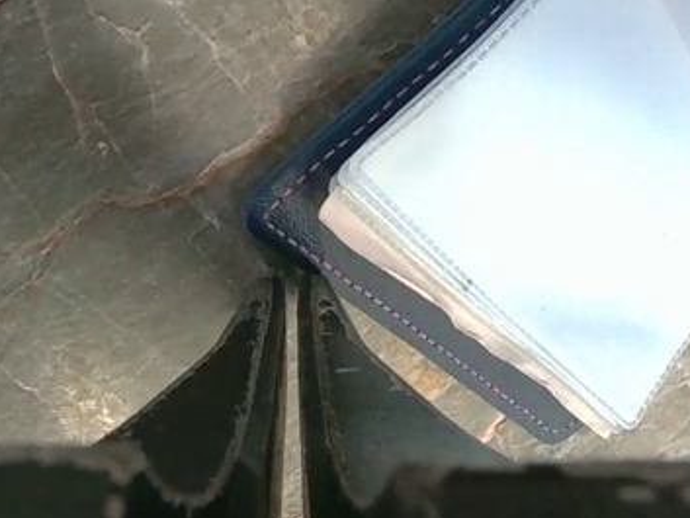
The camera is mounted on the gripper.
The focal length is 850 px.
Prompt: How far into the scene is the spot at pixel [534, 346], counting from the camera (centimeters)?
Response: Around 16.3 cm.

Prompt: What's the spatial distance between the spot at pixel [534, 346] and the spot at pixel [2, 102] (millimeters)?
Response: 103 mm or so.

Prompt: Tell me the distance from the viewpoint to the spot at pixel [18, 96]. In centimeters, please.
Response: Approximately 11.6 cm.

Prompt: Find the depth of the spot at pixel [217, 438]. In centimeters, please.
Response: Depth: 8.1 cm.

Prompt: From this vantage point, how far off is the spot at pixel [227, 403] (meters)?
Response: Close to 0.091 m.

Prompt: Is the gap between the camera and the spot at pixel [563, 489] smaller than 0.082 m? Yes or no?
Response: Yes

